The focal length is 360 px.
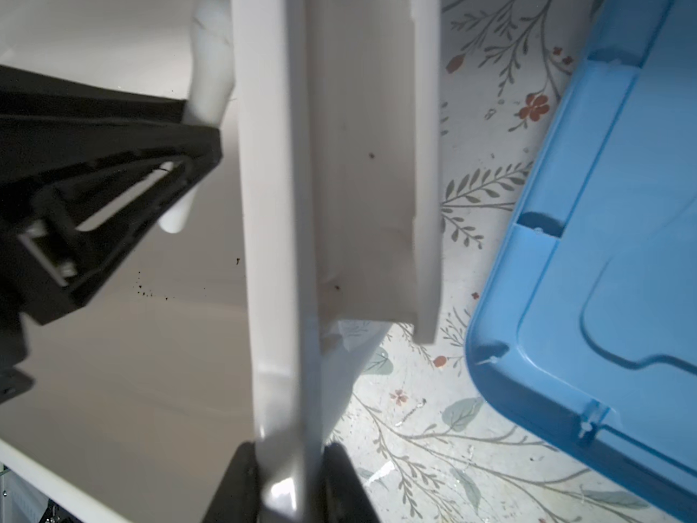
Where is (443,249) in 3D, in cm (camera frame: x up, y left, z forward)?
(0.7, -5.5, 23.1)

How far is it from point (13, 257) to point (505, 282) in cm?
21.9

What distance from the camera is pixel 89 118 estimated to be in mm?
109

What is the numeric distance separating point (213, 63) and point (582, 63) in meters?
0.17

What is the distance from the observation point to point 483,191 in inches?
8.63

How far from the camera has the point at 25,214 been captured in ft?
0.29

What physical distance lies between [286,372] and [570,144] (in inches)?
7.30

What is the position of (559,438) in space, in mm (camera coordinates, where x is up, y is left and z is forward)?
(-85, -106, 210)

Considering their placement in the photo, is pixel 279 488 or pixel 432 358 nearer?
pixel 279 488

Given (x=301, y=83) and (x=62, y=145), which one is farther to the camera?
(x=62, y=145)

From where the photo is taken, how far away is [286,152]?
2.75 inches

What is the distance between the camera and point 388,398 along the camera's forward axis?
257 mm

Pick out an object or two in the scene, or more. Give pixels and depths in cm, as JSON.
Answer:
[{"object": "bin", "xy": [274, 221], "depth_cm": 7.2}]

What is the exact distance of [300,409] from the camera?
0.257ft

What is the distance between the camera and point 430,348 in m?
0.24

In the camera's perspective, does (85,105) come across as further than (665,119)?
No

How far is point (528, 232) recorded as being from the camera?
207 mm

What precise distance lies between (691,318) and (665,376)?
0.03 meters
